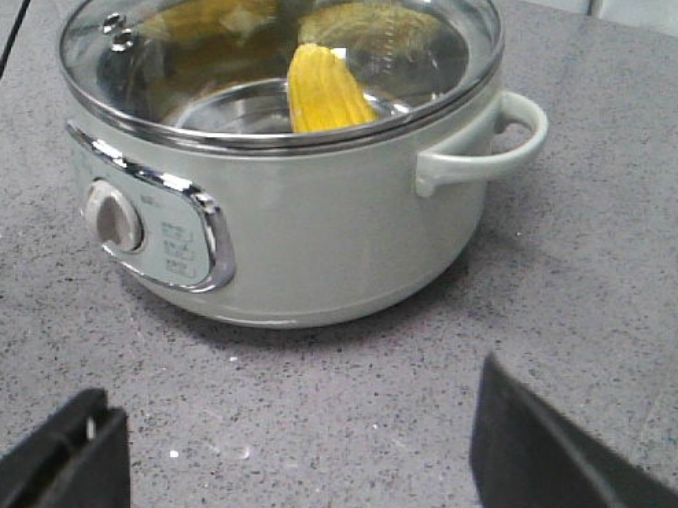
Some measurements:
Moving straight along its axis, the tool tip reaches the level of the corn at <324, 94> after 31.2 cm.
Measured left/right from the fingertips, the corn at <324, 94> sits 2.0 cm right.
